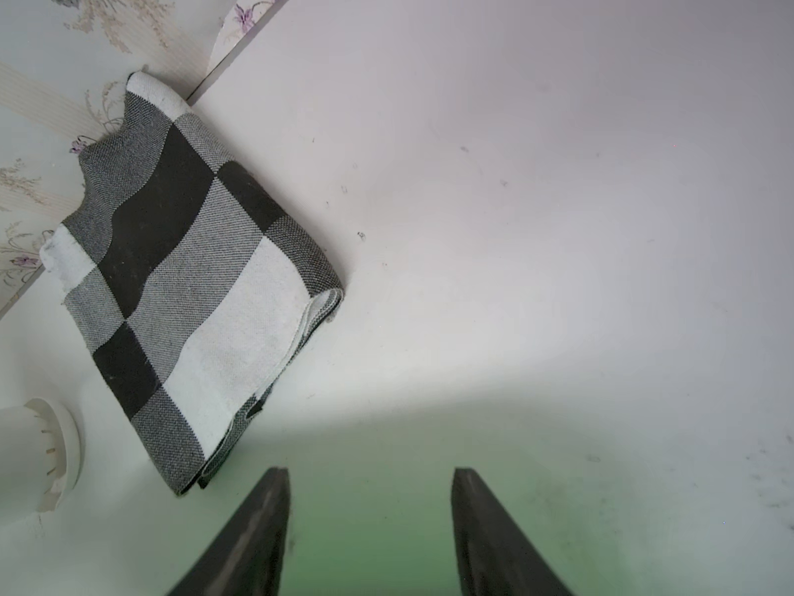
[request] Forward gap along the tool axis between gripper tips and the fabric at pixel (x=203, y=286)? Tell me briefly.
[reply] 0.187 m.
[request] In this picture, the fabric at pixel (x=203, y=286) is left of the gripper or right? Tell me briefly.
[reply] Left!
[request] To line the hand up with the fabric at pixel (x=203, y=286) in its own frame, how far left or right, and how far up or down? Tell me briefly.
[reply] Shift 0.132 m to the left and 0.029 m down.
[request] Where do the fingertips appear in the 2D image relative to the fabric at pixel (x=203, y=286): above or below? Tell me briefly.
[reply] In the 2D image, the fingertips are below the fabric at pixel (x=203, y=286).
